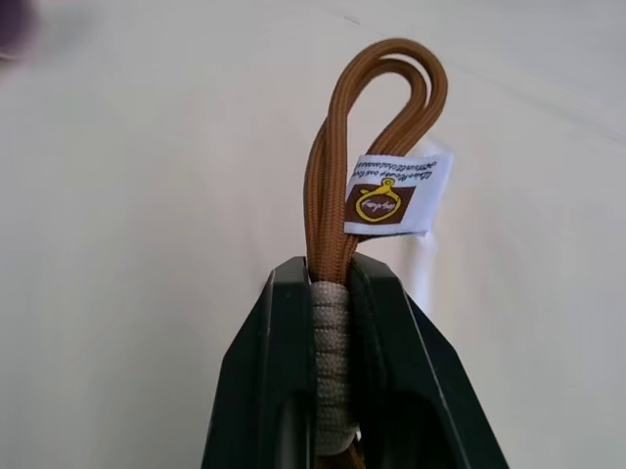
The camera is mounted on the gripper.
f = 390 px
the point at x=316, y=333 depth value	3.0 inches.
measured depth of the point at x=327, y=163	3.6 inches.
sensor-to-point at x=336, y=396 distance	2.8 inches.
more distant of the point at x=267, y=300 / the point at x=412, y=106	The point at x=412, y=106.
